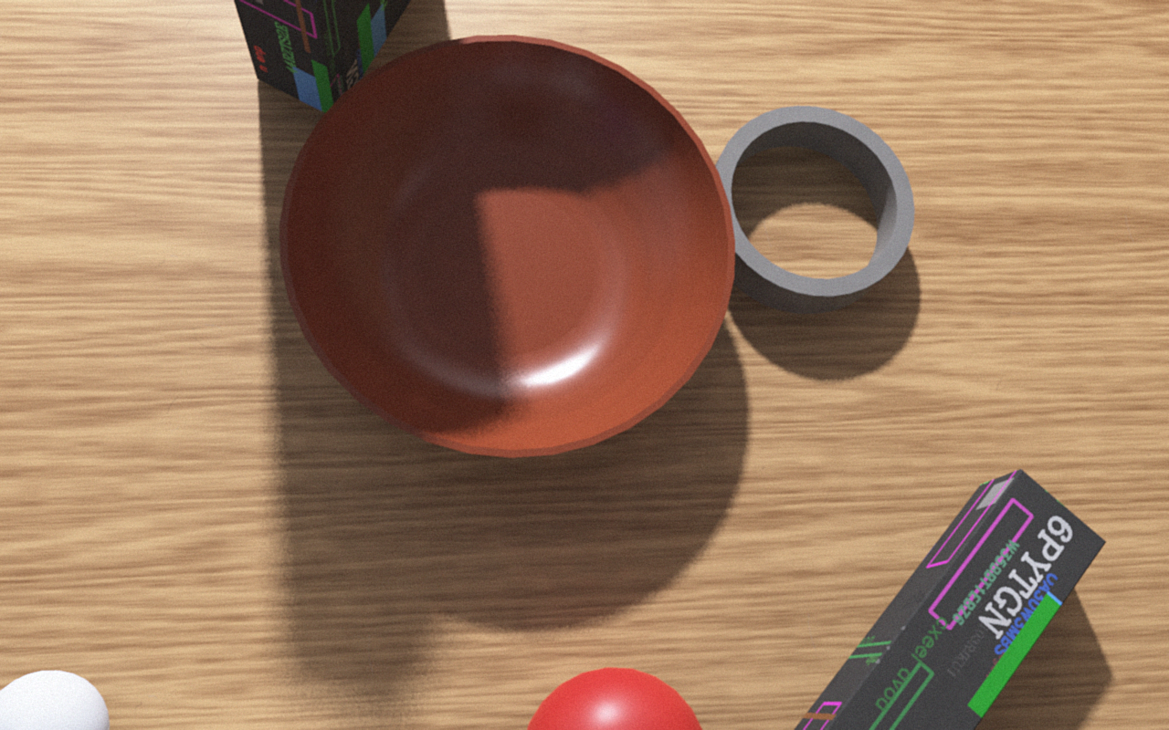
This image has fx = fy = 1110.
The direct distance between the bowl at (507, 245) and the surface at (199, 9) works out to 0.181 meters.
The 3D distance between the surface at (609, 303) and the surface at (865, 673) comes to 0.185 meters.
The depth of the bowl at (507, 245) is 0.489 meters.
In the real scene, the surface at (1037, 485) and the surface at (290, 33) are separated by 0.353 meters, point to point.
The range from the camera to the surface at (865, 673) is 0.425 meters.
